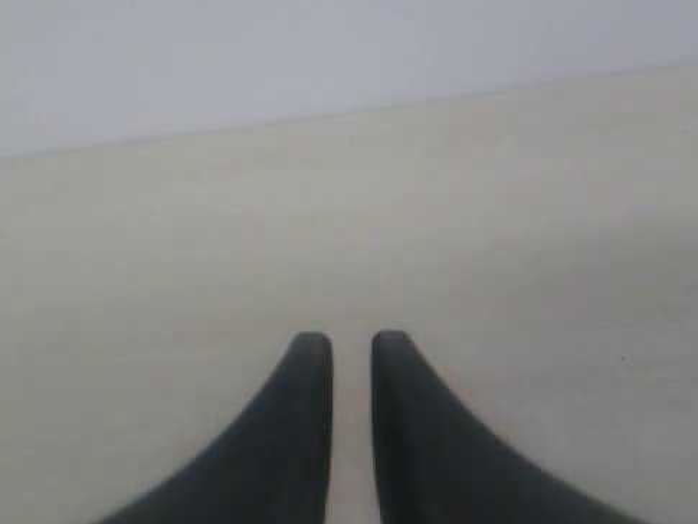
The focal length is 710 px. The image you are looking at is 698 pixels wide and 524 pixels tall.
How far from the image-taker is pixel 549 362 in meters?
0.378

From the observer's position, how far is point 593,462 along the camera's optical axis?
0.325 meters

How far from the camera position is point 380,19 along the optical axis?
0.630 m

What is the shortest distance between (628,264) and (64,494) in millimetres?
337

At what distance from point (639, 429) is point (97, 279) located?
35.7 centimetres

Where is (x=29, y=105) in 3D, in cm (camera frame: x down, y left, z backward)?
(-14.8, 30.2, -66.9)

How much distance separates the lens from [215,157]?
63.5 centimetres

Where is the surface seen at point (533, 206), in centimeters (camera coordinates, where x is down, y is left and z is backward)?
(-3.9, -13.1, -50.0)

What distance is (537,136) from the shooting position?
0.586 meters

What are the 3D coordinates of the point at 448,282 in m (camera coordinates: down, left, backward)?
(0.013, -0.062, -0.443)

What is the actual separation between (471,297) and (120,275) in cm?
24.5

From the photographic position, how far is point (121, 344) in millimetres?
439

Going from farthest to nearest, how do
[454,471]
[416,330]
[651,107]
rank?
[651,107] > [416,330] > [454,471]

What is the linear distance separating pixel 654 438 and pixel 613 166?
256 mm

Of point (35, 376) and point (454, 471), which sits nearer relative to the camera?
point (454, 471)

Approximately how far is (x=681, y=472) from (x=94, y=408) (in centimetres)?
29.5

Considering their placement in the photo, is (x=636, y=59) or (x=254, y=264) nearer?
(x=254, y=264)

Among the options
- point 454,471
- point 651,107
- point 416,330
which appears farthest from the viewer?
point 651,107

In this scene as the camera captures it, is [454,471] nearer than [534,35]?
Yes

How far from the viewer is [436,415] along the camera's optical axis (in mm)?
91

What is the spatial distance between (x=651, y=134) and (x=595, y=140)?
4.4 centimetres

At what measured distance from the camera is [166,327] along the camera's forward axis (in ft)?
1.463

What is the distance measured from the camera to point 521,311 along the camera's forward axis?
0.413 meters
